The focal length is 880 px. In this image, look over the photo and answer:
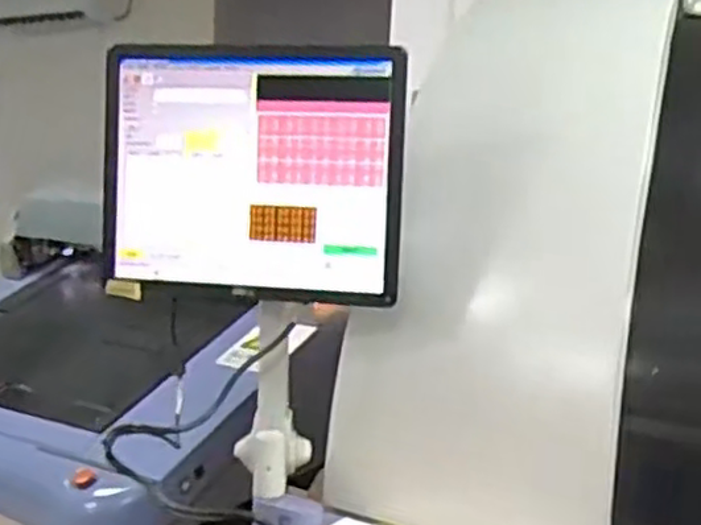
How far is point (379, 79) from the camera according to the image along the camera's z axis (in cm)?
101.9

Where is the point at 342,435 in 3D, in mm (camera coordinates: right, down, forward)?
(-10, 223, 1127)

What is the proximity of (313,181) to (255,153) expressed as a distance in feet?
0.264

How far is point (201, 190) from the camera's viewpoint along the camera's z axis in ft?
3.562

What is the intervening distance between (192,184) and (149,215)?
0.223 ft

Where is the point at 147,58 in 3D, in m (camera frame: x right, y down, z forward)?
(-0.251, -0.252, 1.081)

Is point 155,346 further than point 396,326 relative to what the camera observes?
Yes

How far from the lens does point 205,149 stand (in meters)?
1.090

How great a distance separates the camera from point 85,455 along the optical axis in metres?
1.872

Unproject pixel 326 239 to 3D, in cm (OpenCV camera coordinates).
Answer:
(-2.9, -2.8, 105.6)

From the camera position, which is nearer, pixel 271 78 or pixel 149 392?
pixel 271 78

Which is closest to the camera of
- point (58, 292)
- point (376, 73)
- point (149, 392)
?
point (376, 73)

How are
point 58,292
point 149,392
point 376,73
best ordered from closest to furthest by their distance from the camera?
point 376,73, point 149,392, point 58,292

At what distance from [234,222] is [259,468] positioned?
1.025 feet

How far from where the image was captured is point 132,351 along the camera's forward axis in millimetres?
1922

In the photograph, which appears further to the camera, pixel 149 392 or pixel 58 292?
pixel 58 292

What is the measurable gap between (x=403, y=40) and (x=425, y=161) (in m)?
1.038

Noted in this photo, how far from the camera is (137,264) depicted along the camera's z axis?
108.9cm

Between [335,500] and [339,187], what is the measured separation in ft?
1.306

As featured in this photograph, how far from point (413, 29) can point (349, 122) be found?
1099 mm

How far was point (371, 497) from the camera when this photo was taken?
1.094 meters

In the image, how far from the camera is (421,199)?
1092 millimetres

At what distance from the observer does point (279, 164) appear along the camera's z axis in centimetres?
106.0
